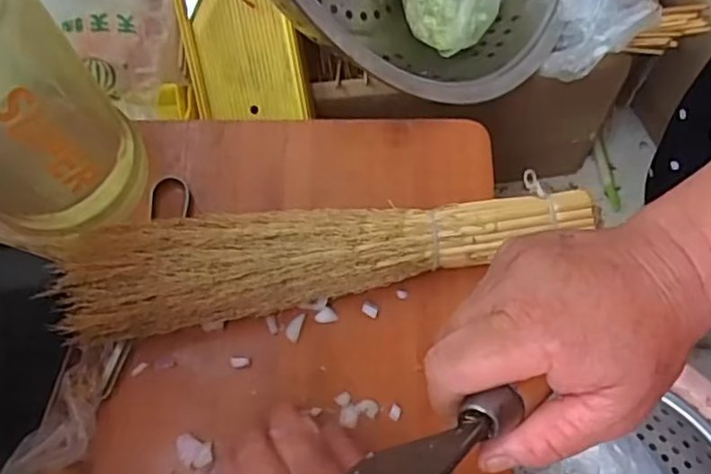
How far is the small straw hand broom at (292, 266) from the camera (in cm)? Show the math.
Edge pixels: (58, 294), (592, 204)
Real size ≈ 36.0 cm
Size in the image = √((592 − 58)² + (294 − 204)²) = 542 px
Focal length ≈ 640 px
Depth = focal length × real size / size in the image = 640 × 36.0 / 542 = 42.5 cm
